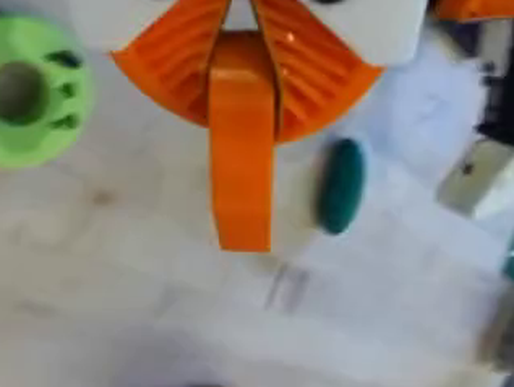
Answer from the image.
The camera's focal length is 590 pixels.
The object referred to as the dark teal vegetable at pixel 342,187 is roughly 3 inches long.
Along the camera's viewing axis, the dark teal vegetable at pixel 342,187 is 21 inches out.
